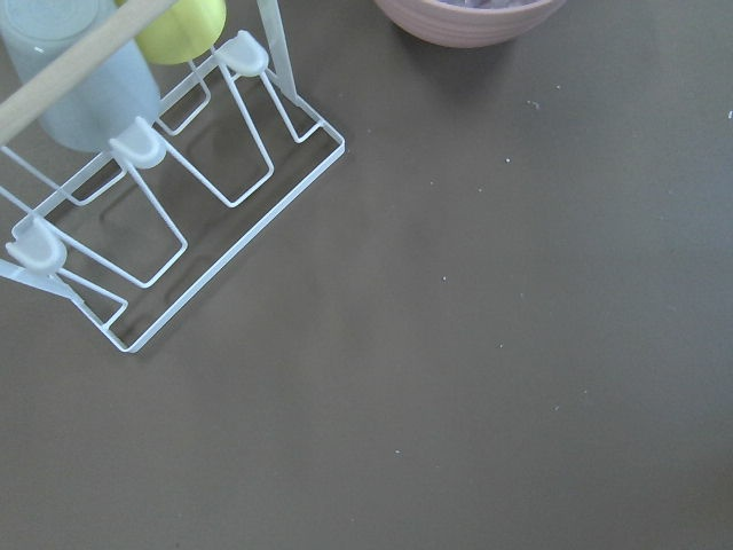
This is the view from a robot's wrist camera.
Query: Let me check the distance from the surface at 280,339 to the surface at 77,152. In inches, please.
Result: 8.6 inches
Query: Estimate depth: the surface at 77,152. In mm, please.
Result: 416 millimetres
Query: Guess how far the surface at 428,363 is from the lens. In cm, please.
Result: 39.4 centimetres
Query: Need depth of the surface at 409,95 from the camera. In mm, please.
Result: 436 millimetres
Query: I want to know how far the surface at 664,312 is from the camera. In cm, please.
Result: 40.8 centimetres
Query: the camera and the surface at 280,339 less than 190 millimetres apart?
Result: No
